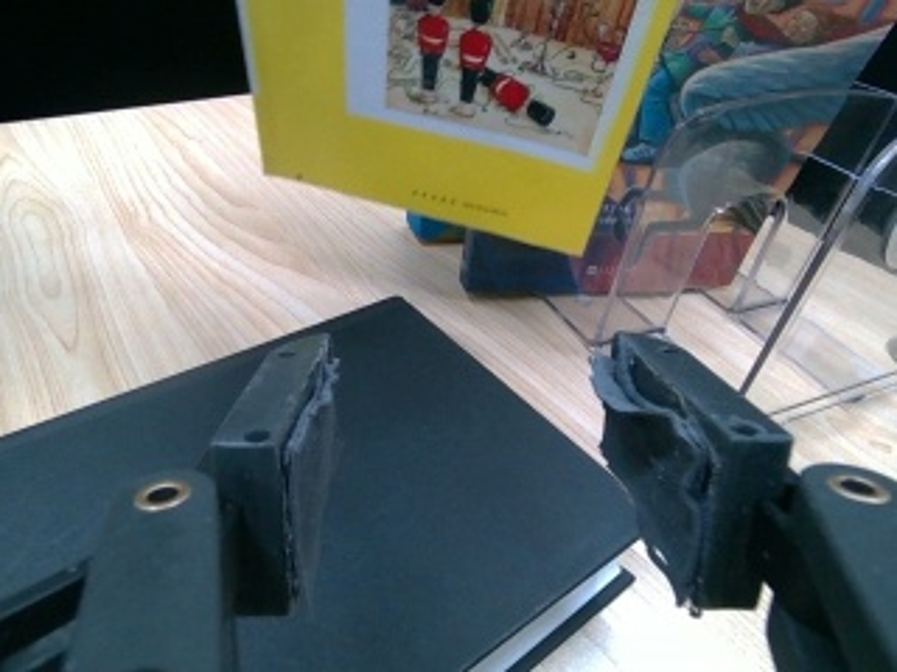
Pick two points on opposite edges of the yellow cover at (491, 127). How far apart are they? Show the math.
Real size ~ 15.9 cm
Opposite edges: (259, 127), (626, 127)
Size in pixels = 626 - 259 = 367 px
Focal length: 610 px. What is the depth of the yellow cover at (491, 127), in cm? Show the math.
Distance from the camera = focal length * real size / size in pixels = 610 * 15.9 / 367 = 26.4 cm
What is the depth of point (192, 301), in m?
0.323
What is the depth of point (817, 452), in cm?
27.2
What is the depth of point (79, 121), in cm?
49.6
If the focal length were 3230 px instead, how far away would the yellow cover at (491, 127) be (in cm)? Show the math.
Distance from the camera = focal length * real size / size in pixels = 3230 * 15.9 / 367 = 139.9 cm
